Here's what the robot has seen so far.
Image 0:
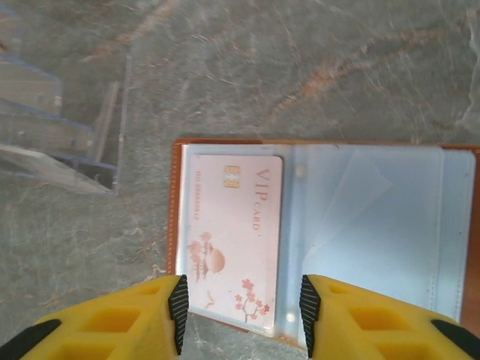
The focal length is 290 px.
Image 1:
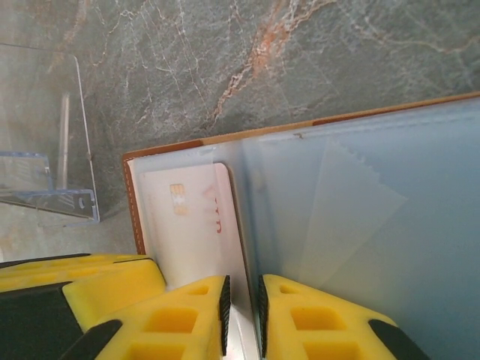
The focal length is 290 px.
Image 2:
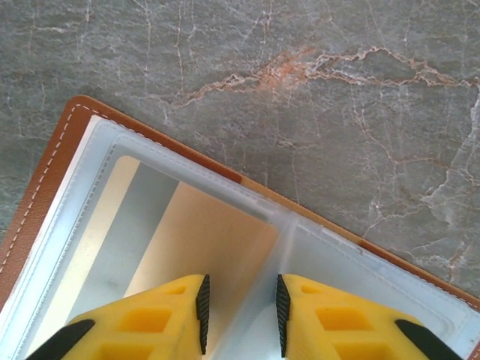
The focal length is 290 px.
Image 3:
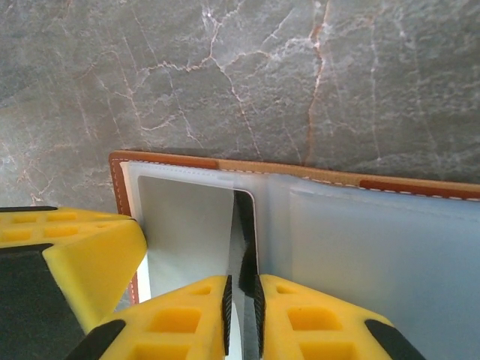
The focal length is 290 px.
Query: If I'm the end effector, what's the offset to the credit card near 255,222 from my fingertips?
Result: 0.3 centimetres right; 2.0 centimetres up; 0.7 centimetres forward
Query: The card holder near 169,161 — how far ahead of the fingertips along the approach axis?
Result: 3.1 centimetres
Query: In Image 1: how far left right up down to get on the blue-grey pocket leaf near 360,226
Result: 2.8 centimetres right; 3.2 centimetres up
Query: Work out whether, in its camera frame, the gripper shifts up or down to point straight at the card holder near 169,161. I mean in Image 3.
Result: up
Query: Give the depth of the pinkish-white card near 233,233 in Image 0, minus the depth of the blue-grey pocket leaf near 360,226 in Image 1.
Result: 8.4 centimetres
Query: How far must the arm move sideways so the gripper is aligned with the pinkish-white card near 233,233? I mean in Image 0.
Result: 0.6 centimetres left
